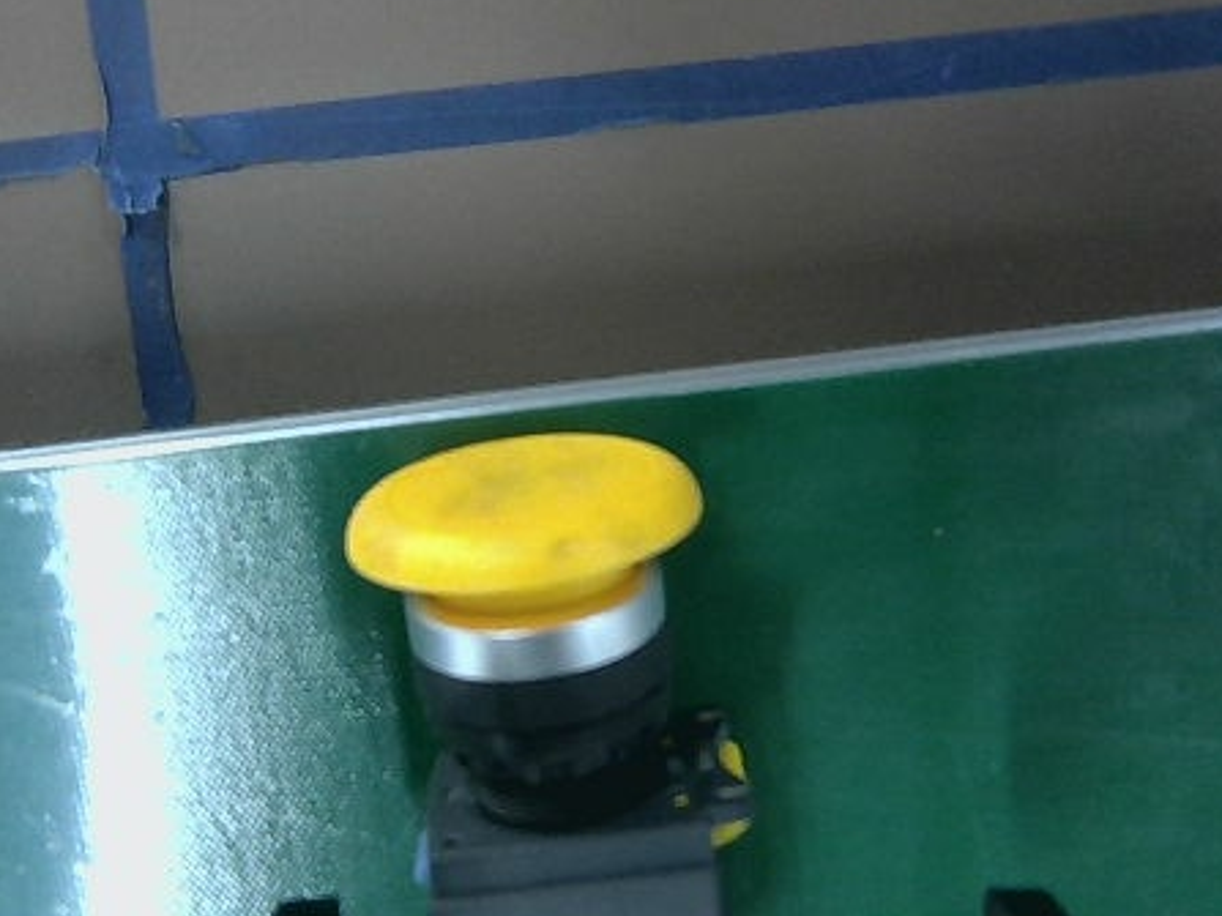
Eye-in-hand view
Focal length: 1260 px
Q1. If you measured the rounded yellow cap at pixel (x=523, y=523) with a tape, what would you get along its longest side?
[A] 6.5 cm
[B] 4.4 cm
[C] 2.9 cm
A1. B

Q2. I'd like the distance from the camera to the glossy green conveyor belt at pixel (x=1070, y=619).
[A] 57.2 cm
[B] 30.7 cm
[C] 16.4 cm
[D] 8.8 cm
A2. C

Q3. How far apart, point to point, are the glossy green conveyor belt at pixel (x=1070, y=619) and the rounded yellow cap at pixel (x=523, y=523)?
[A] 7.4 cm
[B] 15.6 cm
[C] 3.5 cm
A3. A

